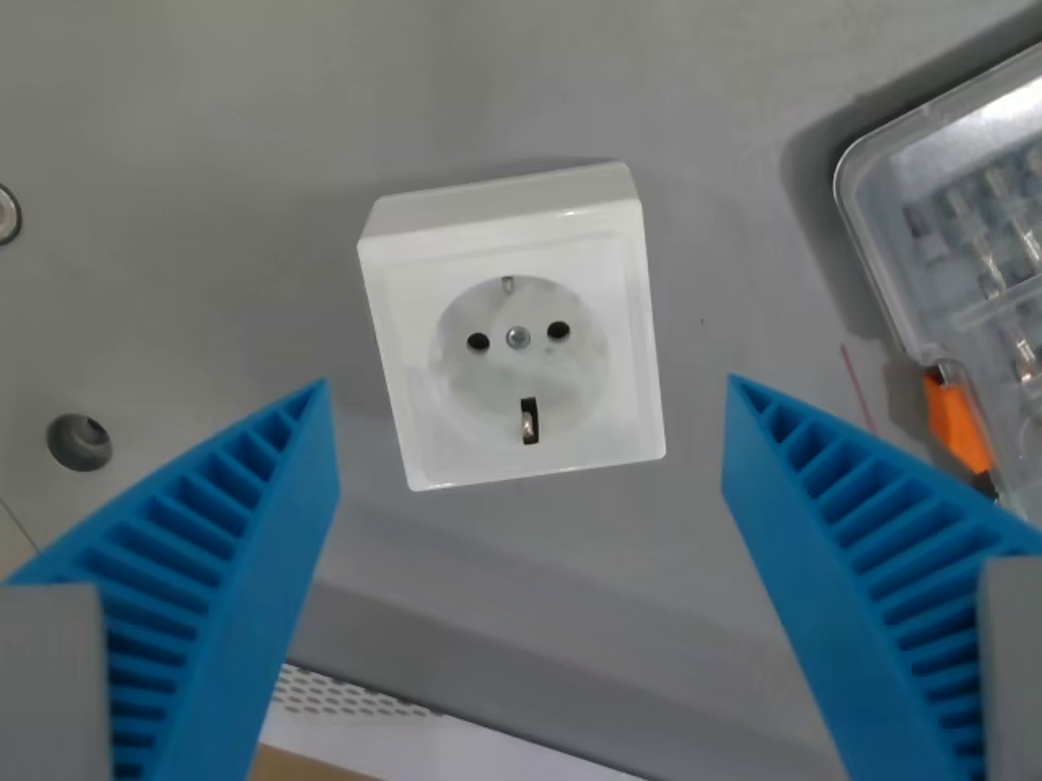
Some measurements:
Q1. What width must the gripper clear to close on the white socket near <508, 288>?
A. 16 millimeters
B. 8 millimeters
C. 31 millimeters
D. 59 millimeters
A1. D

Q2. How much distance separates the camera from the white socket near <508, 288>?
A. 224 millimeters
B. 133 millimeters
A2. A

